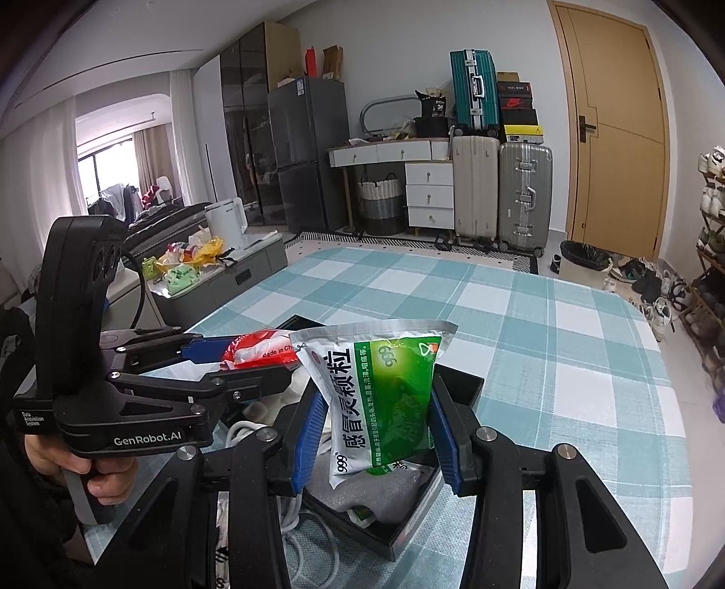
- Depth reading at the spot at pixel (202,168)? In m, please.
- about 2.64 m
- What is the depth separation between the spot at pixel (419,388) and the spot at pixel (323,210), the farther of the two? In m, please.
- about 2.07 m
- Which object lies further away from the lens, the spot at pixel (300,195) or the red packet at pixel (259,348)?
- the spot at pixel (300,195)
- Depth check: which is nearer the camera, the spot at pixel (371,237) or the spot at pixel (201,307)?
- the spot at pixel (201,307)
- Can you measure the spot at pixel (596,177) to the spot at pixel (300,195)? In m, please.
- about 2.43 m
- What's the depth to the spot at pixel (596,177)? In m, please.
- about 1.39 m
